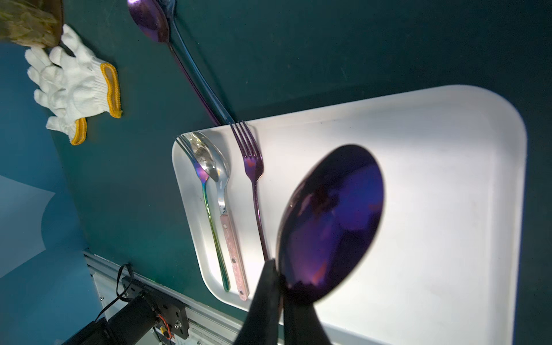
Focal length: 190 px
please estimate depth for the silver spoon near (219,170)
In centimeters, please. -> Approximately 21.5 centimeters.
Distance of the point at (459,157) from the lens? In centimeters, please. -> Approximately 13.2 centimeters.
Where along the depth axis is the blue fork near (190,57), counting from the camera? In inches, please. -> Approximately 8.6 inches.
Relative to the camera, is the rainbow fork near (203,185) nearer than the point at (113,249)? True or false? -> True.
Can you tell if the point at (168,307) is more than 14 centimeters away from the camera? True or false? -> True.
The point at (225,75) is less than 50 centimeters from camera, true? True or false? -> True.
